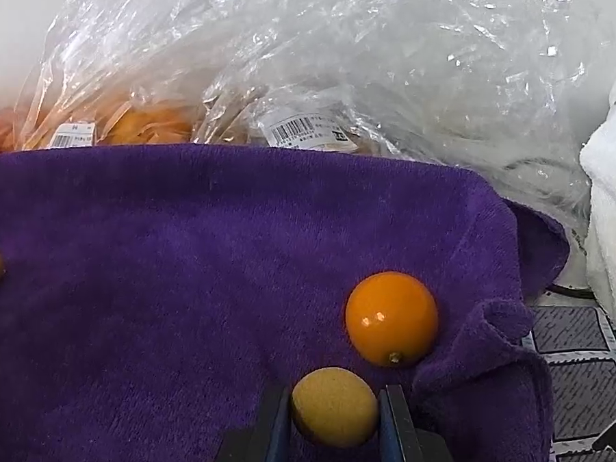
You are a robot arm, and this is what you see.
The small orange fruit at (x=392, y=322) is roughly 0.032 m across.
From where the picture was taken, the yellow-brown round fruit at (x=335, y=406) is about 0.109 m away.
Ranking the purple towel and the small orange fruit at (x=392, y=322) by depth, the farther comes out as the purple towel.
